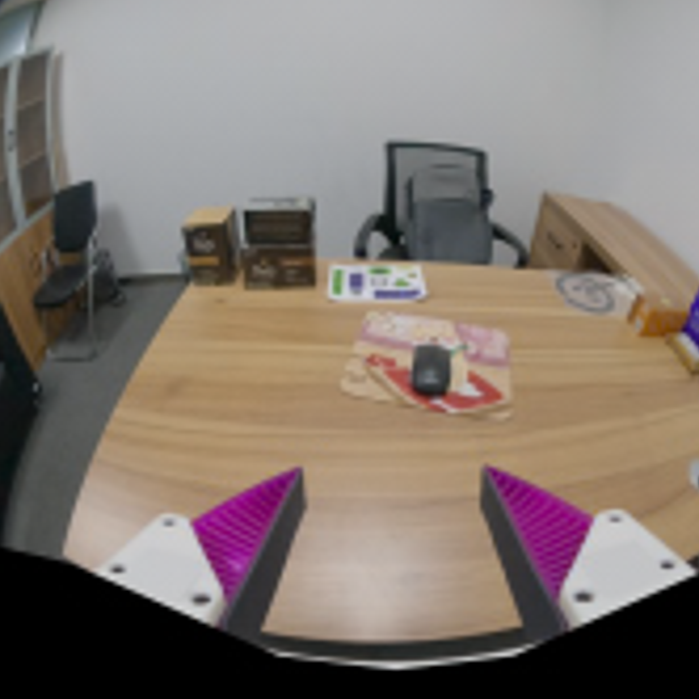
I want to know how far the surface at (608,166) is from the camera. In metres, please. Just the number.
1.405
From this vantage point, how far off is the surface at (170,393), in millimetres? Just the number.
533
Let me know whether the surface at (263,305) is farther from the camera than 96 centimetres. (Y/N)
N.
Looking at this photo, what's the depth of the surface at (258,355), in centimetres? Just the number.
59.4
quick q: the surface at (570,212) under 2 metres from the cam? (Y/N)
Y.
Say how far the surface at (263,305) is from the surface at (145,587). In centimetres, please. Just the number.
65.7
